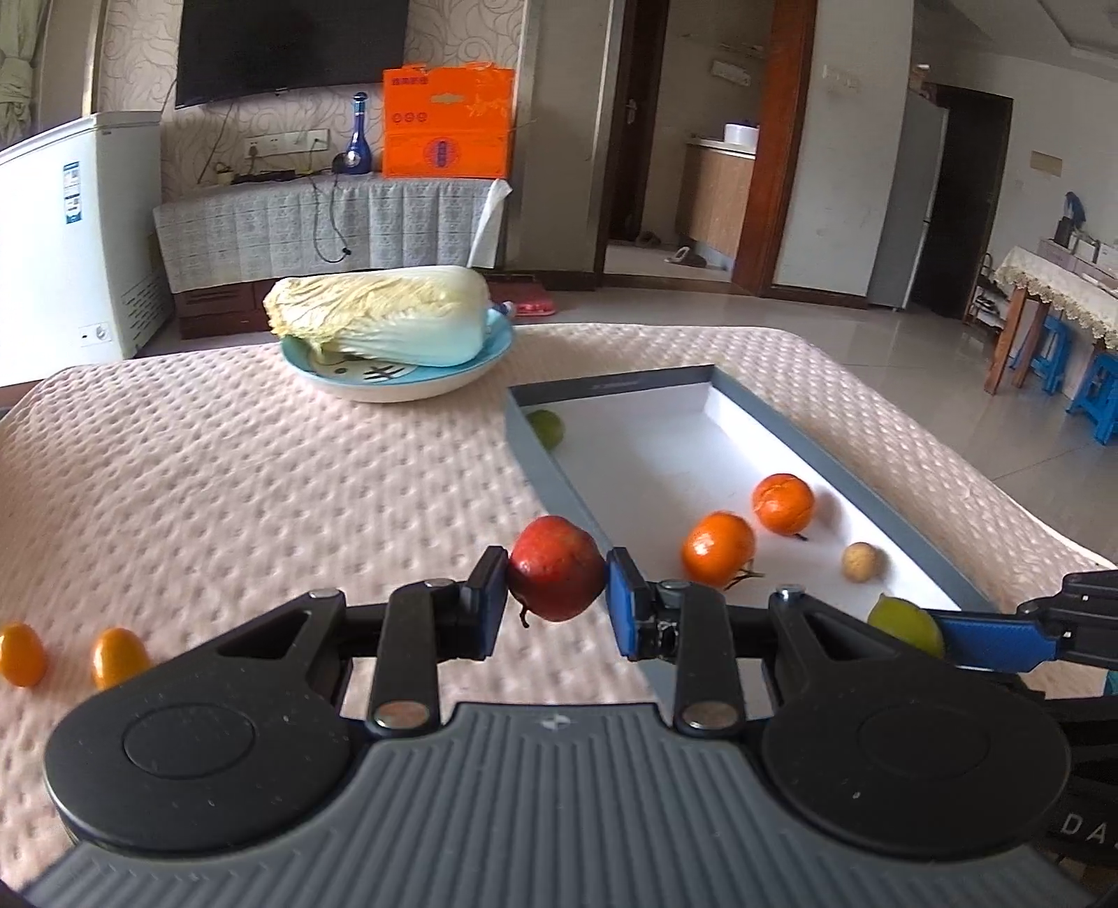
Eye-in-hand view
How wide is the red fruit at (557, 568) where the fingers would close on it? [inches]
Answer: 1.1in
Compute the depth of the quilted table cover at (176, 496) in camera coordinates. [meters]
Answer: 0.271m
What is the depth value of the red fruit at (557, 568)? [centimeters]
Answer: 13.9cm
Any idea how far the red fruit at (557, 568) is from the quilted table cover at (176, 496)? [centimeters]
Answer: 28.0cm
